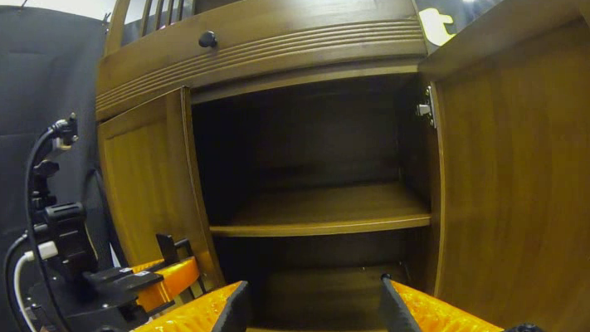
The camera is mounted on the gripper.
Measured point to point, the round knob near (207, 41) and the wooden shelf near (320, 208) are 34.1 cm apart.
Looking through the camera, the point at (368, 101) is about 64.4 cm away.
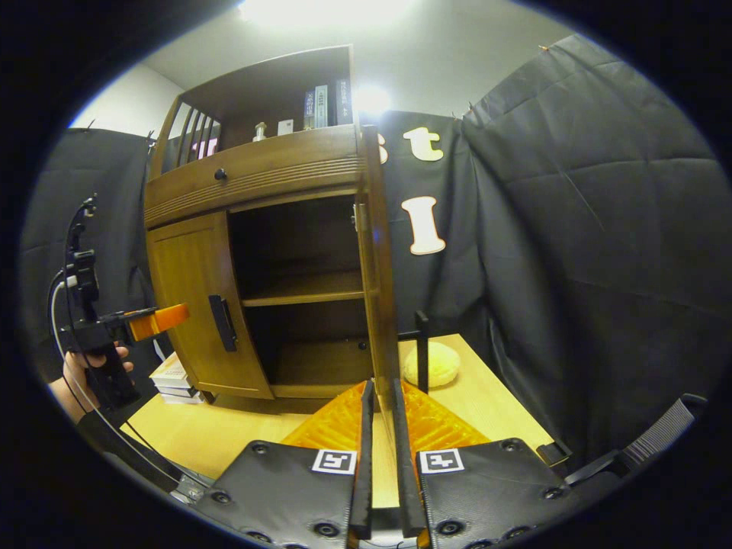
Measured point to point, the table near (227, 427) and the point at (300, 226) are 75.8 cm apart.
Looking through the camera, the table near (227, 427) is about 47.5 cm away.
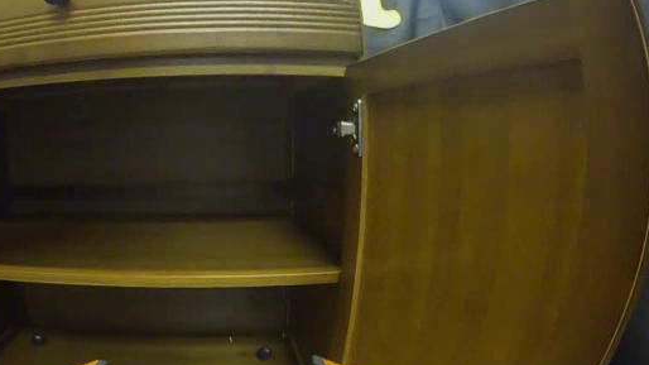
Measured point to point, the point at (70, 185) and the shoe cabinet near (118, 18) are 48.2 cm apart.
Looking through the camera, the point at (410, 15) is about 121.9 cm away.
